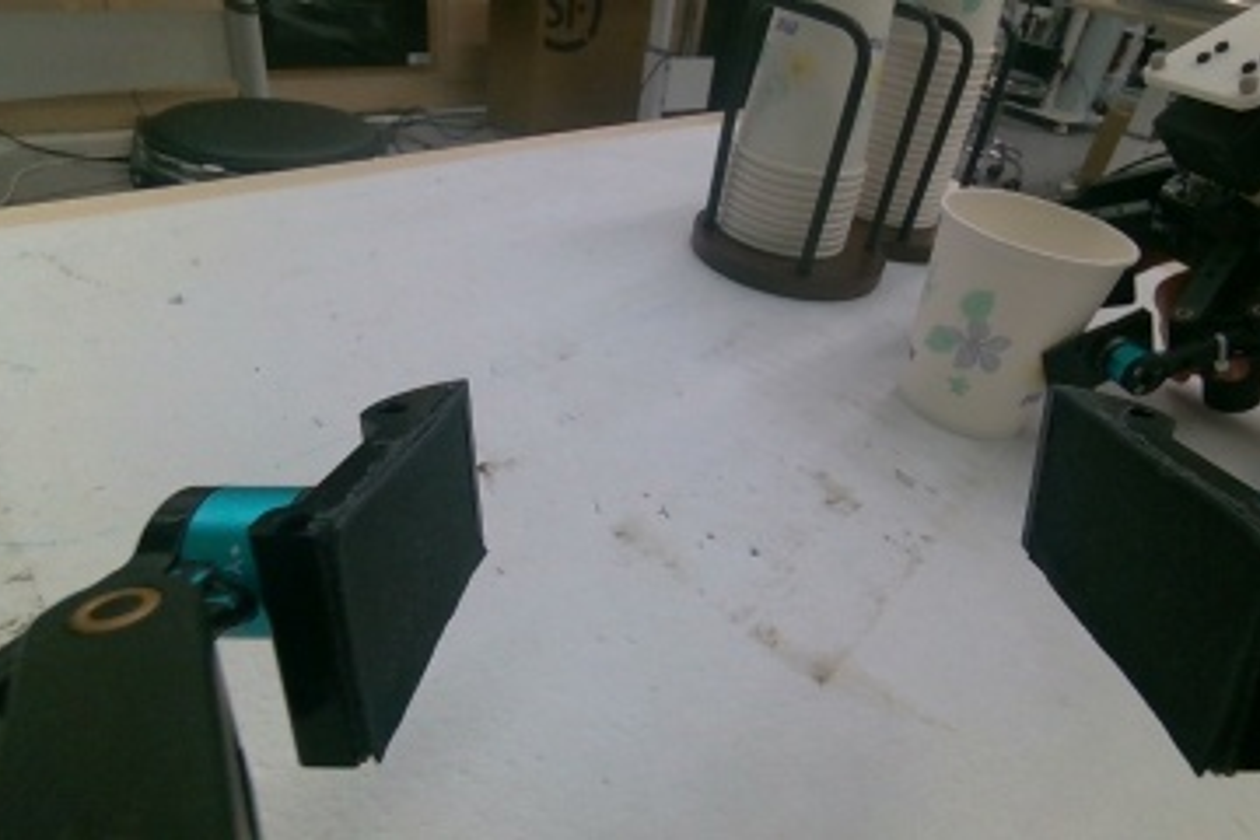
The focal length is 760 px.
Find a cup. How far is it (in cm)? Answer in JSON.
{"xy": [992, 316], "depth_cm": 27.8}
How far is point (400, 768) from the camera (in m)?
0.158
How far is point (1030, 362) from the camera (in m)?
0.285
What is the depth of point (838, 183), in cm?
37.5
